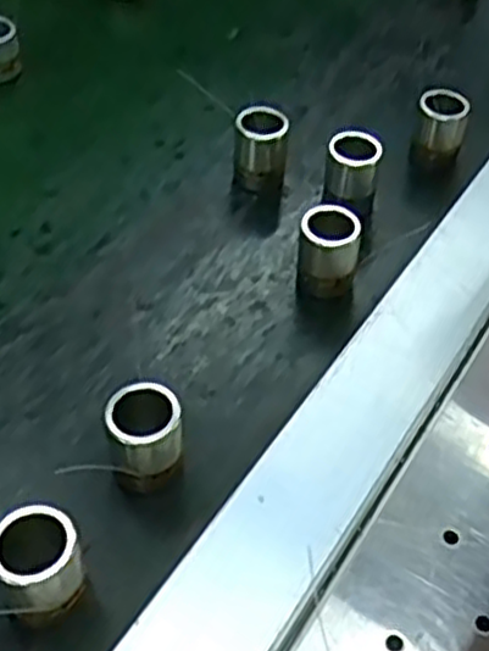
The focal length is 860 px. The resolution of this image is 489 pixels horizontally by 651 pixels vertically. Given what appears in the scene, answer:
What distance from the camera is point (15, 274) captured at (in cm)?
34.7

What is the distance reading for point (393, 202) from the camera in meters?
0.39

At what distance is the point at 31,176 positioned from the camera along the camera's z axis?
39.1cm

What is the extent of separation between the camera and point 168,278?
13.90 inches

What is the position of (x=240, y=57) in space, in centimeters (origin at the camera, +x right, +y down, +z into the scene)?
(-0.2, -14.6, 46.7)

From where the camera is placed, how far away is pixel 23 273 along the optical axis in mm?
347

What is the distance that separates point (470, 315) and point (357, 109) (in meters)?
0.16

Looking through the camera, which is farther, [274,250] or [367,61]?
[367,61]

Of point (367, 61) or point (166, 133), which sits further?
point (367, 61)

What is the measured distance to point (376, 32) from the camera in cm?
51.3

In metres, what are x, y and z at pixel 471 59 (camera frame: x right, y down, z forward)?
(0.138, -0.163, 0.512)

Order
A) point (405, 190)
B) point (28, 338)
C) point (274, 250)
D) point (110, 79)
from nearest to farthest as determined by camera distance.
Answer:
point (28, 338), point (274, 250), point (405, 190), point (110, 79)

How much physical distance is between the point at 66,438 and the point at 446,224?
0.19 metres

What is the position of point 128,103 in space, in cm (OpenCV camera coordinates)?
(-5.7, -11.1, 43.0)

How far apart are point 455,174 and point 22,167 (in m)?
0.20

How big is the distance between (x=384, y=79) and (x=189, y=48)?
0.11 meters

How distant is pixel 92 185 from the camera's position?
383 mm

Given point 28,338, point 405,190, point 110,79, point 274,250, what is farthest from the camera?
point 110,79

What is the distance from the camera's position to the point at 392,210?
38.9 centimetres

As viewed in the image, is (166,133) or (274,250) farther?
(166,133)

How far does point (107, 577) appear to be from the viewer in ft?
0.88

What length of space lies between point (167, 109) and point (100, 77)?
5.7 cm

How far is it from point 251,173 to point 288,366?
4.03 inches
